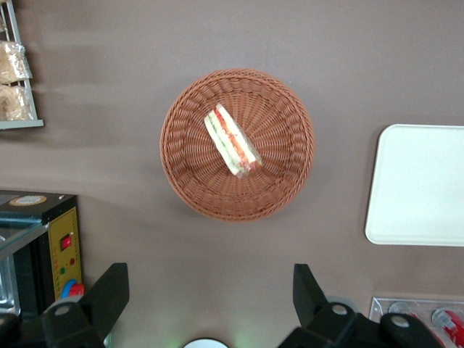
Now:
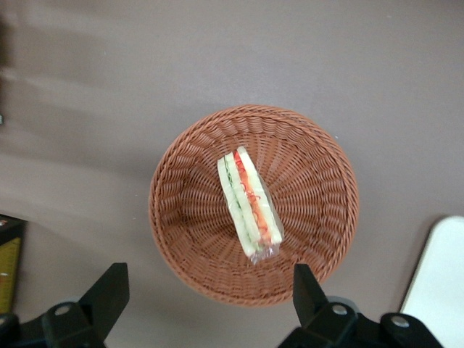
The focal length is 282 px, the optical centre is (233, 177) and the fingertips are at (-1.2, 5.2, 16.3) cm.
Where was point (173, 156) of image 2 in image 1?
[171, 121]
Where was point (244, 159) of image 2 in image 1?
[222, 111]
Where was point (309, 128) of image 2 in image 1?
[263, 79]
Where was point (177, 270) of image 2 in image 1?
[192, 204]
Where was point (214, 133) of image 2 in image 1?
[197, 98]
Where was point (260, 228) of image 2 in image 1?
[240, 155]
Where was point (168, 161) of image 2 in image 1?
[168, 125]
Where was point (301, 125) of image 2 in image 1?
[257, 78]
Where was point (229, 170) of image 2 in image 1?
[213, 122]
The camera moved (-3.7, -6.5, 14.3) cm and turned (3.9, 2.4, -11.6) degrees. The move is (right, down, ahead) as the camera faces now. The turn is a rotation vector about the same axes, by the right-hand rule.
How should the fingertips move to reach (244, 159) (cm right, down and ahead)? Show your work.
Match in image 1: (222, 111)
Lens distortion: small
With the camera's turn undone = (222, 111) rotated by (-3.9, -2.4, 11.6) degrees = (222, 129)
Parallax in y = 129 − 159 = -30 px
Pixels from centre = 129 − 177 = -48 px
Depth = (focal length × move down − pixels from centre × move ahead) ÷ parallax = (282 × (-6.5) − (-48) × 14.3) ÷ (-30) = (-1833 − (-686.4)) ÷ (-30) = -1146.6 ÷ (-30) = 38.2 cm
Right of the camera = (x − centre x) × depth ÷ focal length = (244 − 233) × 38.2 ÷ 282 = 1.5 cm
Down from the camera = (y − centre y) × depth ÷ focal length = (159 − 177) × 38.2 ÷ 282 = -2.4 cm
From the fingertips = (right, down, depth) − fingertips = (1.5, -2.4, 38.2) − (-1.2, 5.2, 16.3) = (2.7, -7.6, 21.9) cm
If I closed now, would that point be between the fingertips? no
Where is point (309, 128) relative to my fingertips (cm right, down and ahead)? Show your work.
Match in image 1: (263, 79)
Lens distortion: small
With the camera's turn undone = (263, 79) rotated by (-3.9, -2.4, 11.6) degrees = (267, 107)
Parallax in x = 267 − 309 = -42 px
Pixels from centre = 267 − 233 = 34 px
Depth = (focal length × move right − pixels from centre × move ahead) ÷ parallax = (282 × (-3.7) − 34 × 14.3) ÷ (-42) = (-1043.4 − 486.2) ÷ (-42) = -1529.6 ÷ (-42) = 36.4 cm
Right of the camera = (x − centre x) × depth ÷ focal length = (309 − 233) × 36.4 ÷ 282 = 9.8 cm
Down from the camera = (y − centre y) × depth ÷ focal length = (128 − 177) × 36.4 ÷ 282 = -6.3 cm
From the fingertips = (right, down, depth) − fingertips = (9.8, -6.3, 36.4) − (-1.2, 5.2, 16.3) = (11.0, -11.5, 20.1) cm
If I closed now, would that point be between the fingertips? no
